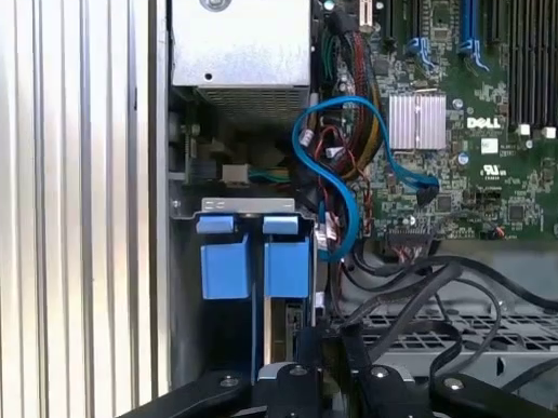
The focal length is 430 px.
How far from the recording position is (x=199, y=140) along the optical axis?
228 mm

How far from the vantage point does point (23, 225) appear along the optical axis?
361 mm

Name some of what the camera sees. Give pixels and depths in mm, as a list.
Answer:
- disk (284,269): 203 mm

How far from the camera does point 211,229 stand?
199mm

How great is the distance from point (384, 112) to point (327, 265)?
0.130 m

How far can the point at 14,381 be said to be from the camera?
1.189 feet

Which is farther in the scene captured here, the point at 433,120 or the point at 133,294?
the point at 133,294

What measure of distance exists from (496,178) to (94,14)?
0.354 meters

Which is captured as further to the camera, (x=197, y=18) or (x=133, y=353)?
(x=133, y=353)

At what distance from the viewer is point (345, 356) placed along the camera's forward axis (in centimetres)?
12.5

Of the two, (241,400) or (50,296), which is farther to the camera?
(50,296)

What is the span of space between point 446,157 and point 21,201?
0.349 meters

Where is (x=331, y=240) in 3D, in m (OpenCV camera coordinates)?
(0.034, 0.021, 0.280)

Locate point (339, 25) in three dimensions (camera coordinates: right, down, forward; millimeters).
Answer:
(38, -116, 270)

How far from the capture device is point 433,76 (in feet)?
1.087

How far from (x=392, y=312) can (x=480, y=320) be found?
0.222 ft

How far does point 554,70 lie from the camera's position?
0.327m

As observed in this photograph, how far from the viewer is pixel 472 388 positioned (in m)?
0.095
